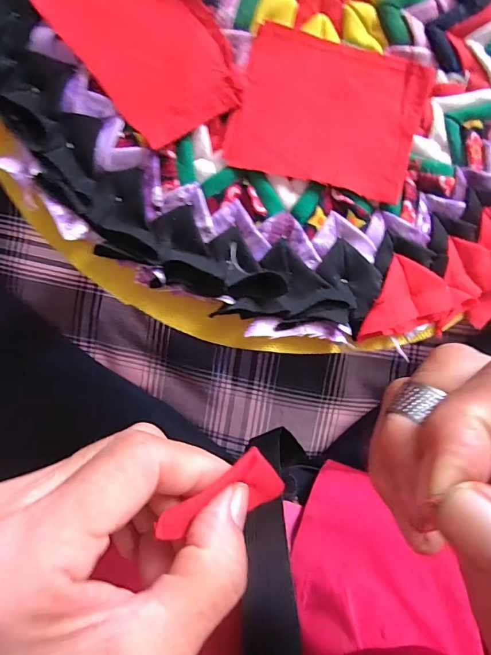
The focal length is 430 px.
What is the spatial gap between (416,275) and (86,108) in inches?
5.72

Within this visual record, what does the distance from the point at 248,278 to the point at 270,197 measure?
36mm

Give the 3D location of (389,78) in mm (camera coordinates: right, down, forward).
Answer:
(57, -99, 171)

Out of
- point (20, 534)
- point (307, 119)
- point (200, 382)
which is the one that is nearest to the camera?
point (20, 534)

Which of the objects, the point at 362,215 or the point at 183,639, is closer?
the point at 183,639

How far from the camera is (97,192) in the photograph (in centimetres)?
16.8

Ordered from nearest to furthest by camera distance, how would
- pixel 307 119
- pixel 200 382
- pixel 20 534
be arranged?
pixel 20 534 < pixel 307 119 < pixel 200 382

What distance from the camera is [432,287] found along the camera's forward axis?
179mm

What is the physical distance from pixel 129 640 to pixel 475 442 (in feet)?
0.351

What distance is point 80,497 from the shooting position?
11.7 centimetres

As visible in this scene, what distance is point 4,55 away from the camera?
155 mm

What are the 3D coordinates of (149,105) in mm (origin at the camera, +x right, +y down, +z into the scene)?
(-36, -84, 164)

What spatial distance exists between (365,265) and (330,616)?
18.8cm

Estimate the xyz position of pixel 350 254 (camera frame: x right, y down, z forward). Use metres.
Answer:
(0.042, -0.029, 0.173)

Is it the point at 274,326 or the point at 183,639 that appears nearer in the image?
the point at 183,639

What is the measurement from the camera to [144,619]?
0.403ft

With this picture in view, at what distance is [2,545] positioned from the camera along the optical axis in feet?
0.343

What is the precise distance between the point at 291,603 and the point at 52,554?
179 millimetres

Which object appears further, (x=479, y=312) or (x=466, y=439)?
(x=479, y=312)

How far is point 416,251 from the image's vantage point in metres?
0.178

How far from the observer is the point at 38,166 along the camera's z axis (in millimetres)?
160

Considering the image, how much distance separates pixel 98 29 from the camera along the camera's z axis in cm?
15.8

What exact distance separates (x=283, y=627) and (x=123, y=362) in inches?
10.64
